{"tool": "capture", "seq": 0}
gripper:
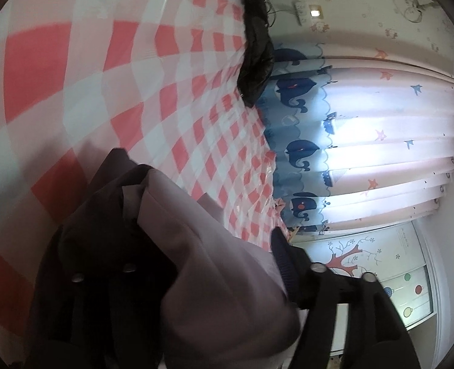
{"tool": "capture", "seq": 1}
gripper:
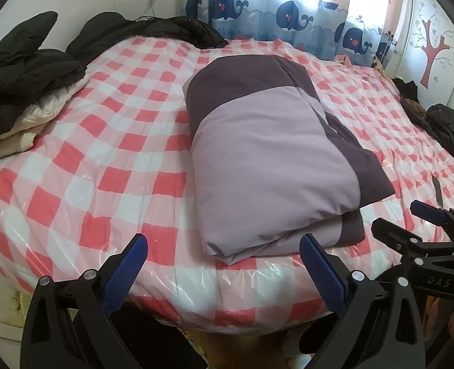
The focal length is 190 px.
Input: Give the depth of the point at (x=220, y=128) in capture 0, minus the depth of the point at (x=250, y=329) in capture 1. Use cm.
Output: 30.9 cm
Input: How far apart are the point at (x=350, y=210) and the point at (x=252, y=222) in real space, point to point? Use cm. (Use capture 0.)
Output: 110.7 cm
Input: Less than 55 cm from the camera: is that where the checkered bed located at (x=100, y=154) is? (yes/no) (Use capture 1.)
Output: yes
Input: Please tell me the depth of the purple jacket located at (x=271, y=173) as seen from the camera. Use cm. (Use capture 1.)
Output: 21.8 cm
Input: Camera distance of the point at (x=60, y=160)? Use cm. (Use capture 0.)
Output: 10.2 cm
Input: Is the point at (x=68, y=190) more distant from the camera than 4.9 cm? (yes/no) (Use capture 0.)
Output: yes
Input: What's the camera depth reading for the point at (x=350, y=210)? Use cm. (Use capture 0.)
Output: 136.9 cm
